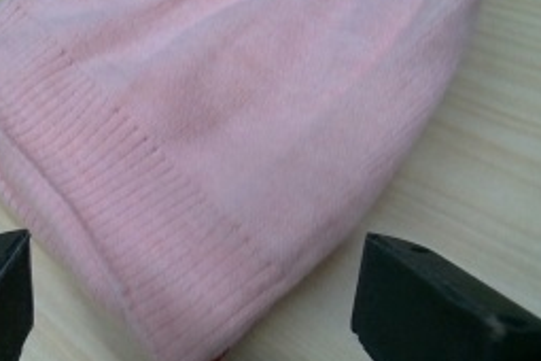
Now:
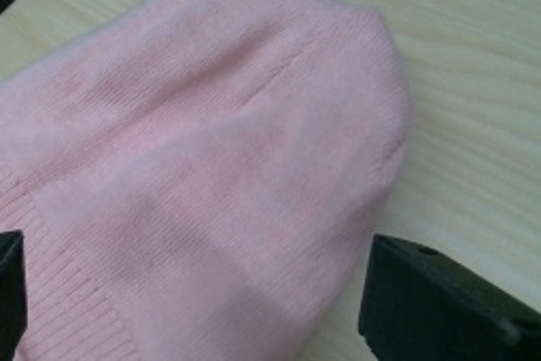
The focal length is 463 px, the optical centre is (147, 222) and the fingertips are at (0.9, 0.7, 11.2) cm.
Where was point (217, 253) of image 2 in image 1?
[290, 100]
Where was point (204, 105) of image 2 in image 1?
out of view
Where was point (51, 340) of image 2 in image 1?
[107, 200]
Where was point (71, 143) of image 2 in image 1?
[119, 14]
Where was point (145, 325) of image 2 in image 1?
[212, 177]
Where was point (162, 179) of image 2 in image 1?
[225, 31]
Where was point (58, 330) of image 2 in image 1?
[114, 190]
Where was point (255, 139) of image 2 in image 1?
out of view
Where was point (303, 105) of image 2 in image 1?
out of view
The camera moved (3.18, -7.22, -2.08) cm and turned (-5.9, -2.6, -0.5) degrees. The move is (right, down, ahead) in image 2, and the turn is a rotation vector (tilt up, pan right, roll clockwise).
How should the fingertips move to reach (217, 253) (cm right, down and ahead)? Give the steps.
Same point in image 1: (290, 100)
Lens distortion: small
Without the rotation = (290, 100) rotated by (5.9, 2.6, 0.5) degrees = (320, 46)
Shift in y = 46 - 253 = -207 px
Pixels from centre = 46 - 222 = -176 px
Depth = (focal length × move down - pixels from centre × move ahead) / shift = (463 × (-7.22) - (-176) × (-2.08)) / (-207) = (-3342.86 - 366.08) / (-207) = -3708.94 / (-207) = 17.9 cm
Right of the camera = (x - centre x) × depth / focal length = (217 - 147) × 17.9 / 463 = 2.7 cm
Down from the camera = (y - centre y) × depth / focal length = (253 - 222) × 17.9 / 463 = 1.2 cm
Offset = (right, down, depth) - fingertips = (2.7, 1.2, 17.9) - (0.9, 0.7, 11.2) = (1.8, 0.5, 6.7) cm
Would the fingertips close on that exact spot? no
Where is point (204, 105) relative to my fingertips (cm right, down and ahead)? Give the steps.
Same point in image 1: out of view, so can't triangulate
Depth by eye ≈ 20.4 cm
Right of the camera = (x - centre x) × depth / focal length = (204 - 147) × 20.4 / 463 = 2.5 cm
Down from the camera = (y - centre y) × depth / focal length = (105 - 222) × 20.4 / 463 = -5.2 cm
Offset = (right, down, depth) - fingertips = (2.5, -5.2, 20.4) - (0.9, 0.7, 11.2) = (1.6, -5.9, 9.2) cm
Would the fingertips close on that exact spot? no
